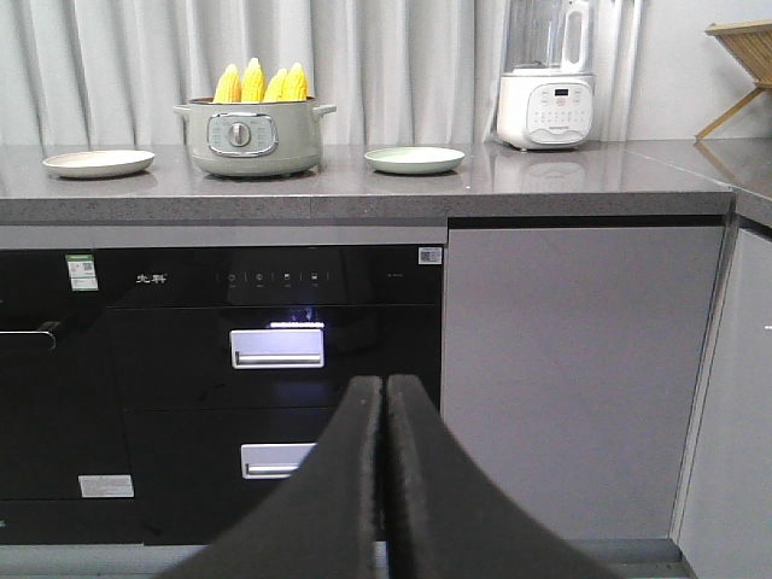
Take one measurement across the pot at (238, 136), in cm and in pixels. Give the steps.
True size ≈ 24.6 cm
Edges: (187, 137), (320, 136)
Size in the image = √((320 − 187)² + (137 − 136)²) = 133 px
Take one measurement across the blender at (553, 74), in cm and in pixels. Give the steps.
True size ≈ 19.3 cm
Edges: (503, 74), (592, 74)
Size in the image = 592 − 503 = 89 px
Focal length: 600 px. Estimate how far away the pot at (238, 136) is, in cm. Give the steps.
Distance = focal length × true size ÷ size in the image = 600 × 24.6 ÷ 133 = 111.0 cm
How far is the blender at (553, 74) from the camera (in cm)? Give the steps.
Distance = focal length × true size ÷ size in the image = 600 × 19.3 ÷ 89 = 130.1 cm
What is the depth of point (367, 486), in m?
0.080
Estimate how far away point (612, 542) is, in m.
1.257
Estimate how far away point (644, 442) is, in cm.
115.3
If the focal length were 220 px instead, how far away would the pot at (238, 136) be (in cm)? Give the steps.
Distance = focal length × true size ÷ size in the image = 220 × 24.6 ÷ 133 = 40.7 cm
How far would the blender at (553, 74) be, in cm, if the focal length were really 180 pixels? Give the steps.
Distance = focal length × true size ÷ size in the image = 180 × 19.3 ÷ 89 = 39.0 cm
